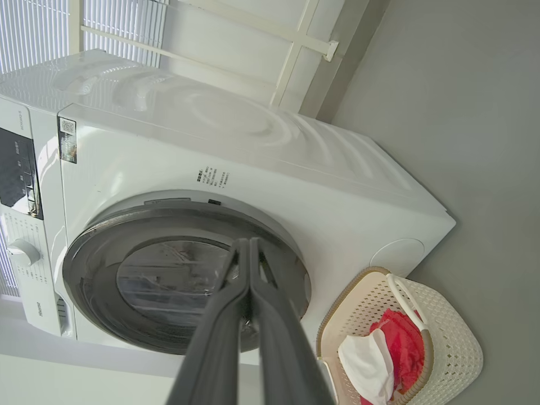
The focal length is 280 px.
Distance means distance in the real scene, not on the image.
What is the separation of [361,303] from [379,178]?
27.7cm

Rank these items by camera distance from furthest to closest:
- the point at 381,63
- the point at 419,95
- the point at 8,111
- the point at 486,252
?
the point at 381,63, the point at 419,95, the point at 486,252, the point at 8,111

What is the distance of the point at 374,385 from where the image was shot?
514mm

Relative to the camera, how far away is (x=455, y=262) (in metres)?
0.567

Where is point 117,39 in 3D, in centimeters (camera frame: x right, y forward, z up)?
(-67.1, 118.5, 71.8)

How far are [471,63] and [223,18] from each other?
981 mm

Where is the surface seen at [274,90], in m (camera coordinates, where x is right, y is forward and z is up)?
(0.013, 1.357, 0.526)

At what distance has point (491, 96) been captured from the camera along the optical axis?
59.7 cm

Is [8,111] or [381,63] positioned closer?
[8,111]

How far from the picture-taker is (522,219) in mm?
479

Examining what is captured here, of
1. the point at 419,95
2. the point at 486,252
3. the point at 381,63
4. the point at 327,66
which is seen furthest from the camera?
the point at 327,66

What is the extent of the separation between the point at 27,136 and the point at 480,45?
894mm

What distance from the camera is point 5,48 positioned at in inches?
44.54

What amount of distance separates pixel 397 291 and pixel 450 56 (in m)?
0.608

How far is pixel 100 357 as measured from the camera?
66.75 inches

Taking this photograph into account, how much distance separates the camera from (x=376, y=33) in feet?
3.671

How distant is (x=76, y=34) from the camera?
1052 millimetres

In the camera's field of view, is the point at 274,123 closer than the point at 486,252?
No

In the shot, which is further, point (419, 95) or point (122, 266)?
point (419, 95)

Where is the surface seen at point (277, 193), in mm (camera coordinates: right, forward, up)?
(11, 473, 14)

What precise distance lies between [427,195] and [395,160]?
0.807 ft

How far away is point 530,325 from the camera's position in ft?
1.382

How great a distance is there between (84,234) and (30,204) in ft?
0.401
